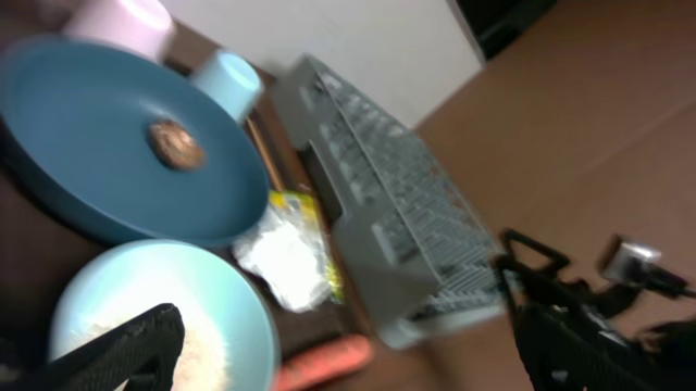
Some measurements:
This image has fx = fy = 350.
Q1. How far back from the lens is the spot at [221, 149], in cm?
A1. 36.4 cm

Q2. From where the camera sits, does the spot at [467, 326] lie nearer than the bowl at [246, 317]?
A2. No

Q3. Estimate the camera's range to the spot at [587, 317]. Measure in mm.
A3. 292 mm

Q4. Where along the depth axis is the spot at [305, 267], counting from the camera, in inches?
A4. 13.1 in

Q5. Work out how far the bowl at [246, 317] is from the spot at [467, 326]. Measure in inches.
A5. 19.3 in

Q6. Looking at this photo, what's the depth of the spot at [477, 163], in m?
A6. 1.000 m

